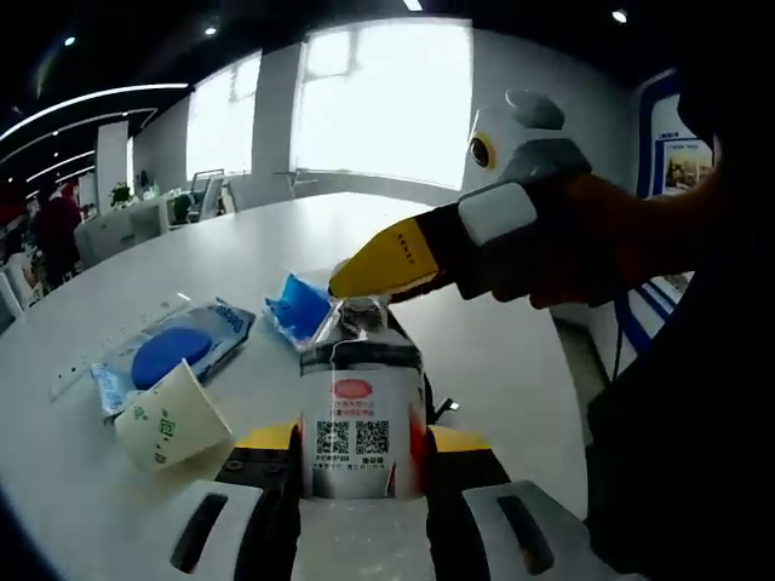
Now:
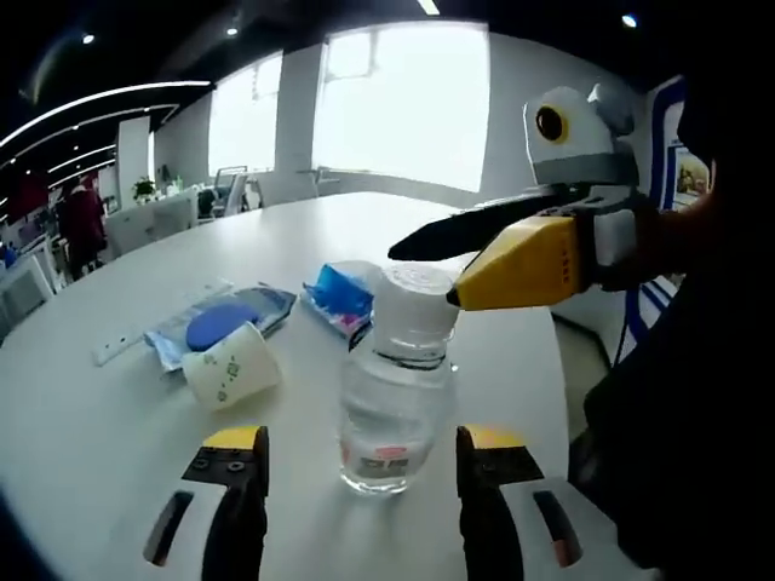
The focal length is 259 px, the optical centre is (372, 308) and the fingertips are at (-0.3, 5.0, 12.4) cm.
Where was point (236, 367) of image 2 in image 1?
[170, 425]
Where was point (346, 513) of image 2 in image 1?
out of view
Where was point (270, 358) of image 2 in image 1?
[210, 409]
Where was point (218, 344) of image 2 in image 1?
[154, 389]
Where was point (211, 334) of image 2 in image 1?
[159, 366]
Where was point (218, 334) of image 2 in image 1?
[164, 368]
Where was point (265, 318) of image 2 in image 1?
[219, 345]
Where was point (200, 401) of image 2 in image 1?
[137, 462]
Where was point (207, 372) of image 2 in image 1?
[138, 429]
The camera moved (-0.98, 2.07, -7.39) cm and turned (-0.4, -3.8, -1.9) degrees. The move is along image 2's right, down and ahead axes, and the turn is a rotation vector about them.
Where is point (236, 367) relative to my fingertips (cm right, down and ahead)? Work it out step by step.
Same point in image 1: (170, 425)
Lens distortion: too large to triangulate
Depth: about 20.7 cm
Right of the camera: about -12.3 cm
Down from the camera: about 5.3 cm
From the fingertips = (right, down, depth) - fingertips = (-12.3, 5.3, 20.7) - (-0.3, 5.0, 12.4) = (-12.0, 0.3, 8.3) cm
Would the fingertips close on that exact spot? no
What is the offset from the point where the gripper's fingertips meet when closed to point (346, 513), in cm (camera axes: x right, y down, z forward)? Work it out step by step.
Same point in image 1: out of view, so can't triangulate
Depth: about 15.5 cm
Right of the camera: about -2.0 cm
Down from the camera: about 16.1 cm
From the fingertips = (right, down, depth) - fingertips = (-2.0, 16.1, 15.5) - (-0.3, 5.0, 12.4) = (-1.7, 11.1, 3.1) cm
Would the fingertips close on that exact spot? no
